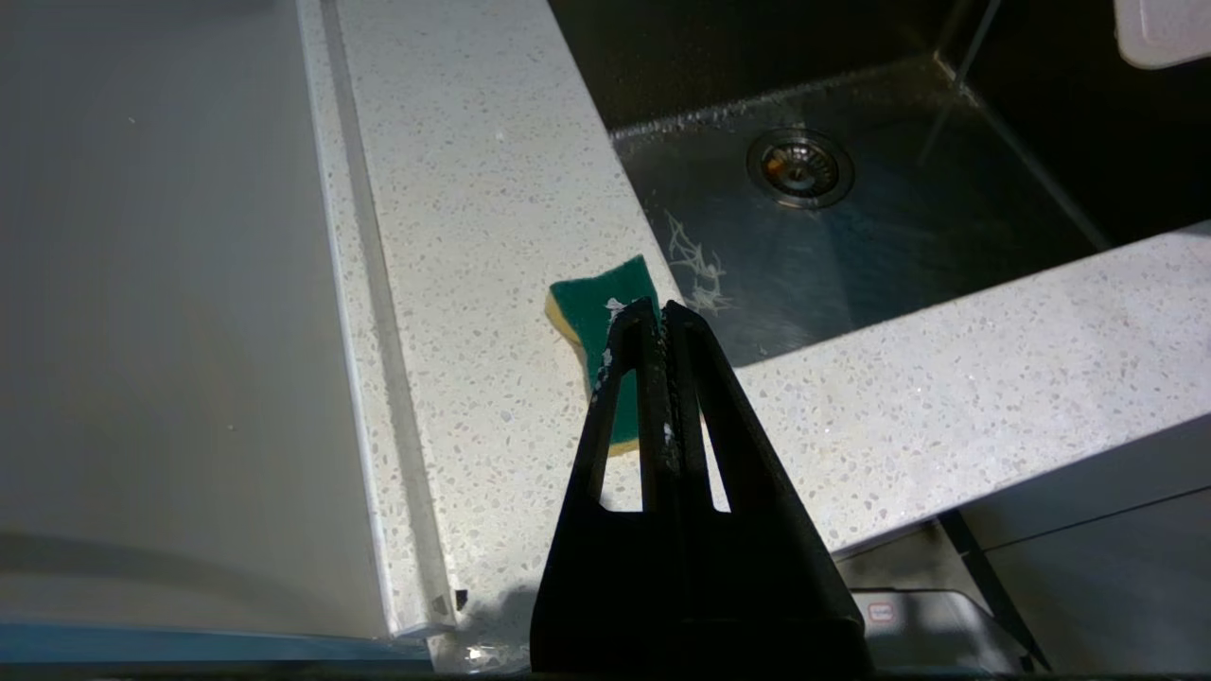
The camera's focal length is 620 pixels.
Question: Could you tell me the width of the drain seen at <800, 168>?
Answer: 0.110 metres.

